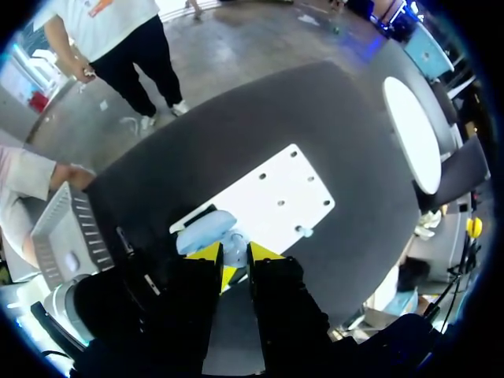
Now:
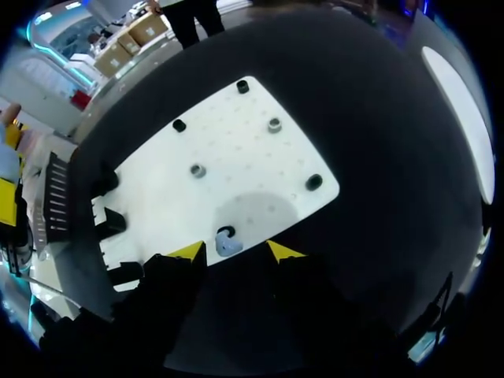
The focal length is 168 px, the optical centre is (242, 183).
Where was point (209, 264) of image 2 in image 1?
[291, 245]
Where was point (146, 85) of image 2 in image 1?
[199, 124]
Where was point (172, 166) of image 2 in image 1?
[263, 200]
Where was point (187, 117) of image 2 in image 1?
[264, 169]
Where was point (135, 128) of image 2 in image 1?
[211, 169]
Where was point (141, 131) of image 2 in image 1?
[220, 173]
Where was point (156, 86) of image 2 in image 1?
[215, 130]
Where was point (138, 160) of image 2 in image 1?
[230, 197]
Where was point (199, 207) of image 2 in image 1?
[284, 220]
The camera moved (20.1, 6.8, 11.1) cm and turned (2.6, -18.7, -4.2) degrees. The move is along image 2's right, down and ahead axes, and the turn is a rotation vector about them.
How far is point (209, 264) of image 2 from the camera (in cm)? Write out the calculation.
In image 1: (291, 245)
Lens distortion: too large to triangulate
Depth ~ 13.2 cm
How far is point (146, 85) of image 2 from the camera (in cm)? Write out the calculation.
In image 1: (199, 124)
Lens distortion: too large to triangulate
Depth ~ 22.4 cm
